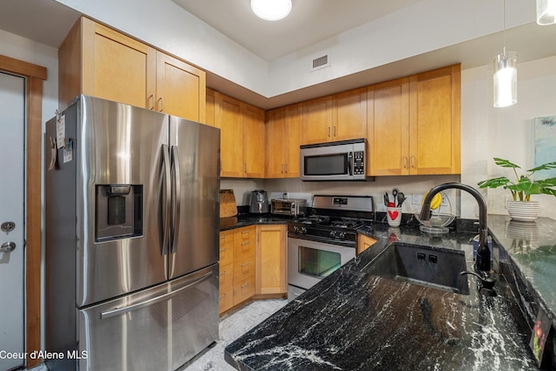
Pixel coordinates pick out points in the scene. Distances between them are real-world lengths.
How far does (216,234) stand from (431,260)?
1.53m

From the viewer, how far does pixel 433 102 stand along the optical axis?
7.03 ft

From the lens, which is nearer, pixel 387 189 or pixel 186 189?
pixel 186 189

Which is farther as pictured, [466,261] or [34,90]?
[34,90]

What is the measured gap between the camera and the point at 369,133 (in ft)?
8.11

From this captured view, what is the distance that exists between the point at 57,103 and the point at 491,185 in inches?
129

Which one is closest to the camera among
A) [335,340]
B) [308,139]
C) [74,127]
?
[335,340]

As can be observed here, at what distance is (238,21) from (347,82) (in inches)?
44.2

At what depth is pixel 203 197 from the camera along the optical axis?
6.12ft

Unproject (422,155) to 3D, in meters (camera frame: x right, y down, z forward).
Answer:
(1.29, -0.27, 2.20)

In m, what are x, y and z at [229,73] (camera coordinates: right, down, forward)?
(-0.46, -1.07, 2.34)

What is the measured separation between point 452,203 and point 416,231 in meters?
0.51

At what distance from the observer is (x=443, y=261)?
1.51 metres

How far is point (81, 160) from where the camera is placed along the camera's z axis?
1.28 m

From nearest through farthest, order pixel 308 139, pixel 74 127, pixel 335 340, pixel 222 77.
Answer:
1. pixel 335 340
2. pixel 74 127
3. pixel 222 77
4. pixel 308 139

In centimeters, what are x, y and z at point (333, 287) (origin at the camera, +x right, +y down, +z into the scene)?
(21, 39, 94)

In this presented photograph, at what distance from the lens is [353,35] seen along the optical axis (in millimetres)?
2185

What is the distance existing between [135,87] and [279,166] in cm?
180

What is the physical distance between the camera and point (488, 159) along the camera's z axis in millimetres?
2070

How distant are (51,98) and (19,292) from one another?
1.40 m

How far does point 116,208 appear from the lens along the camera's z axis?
1.43m

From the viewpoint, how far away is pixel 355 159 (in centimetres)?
247

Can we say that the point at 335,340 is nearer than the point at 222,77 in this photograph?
Yes
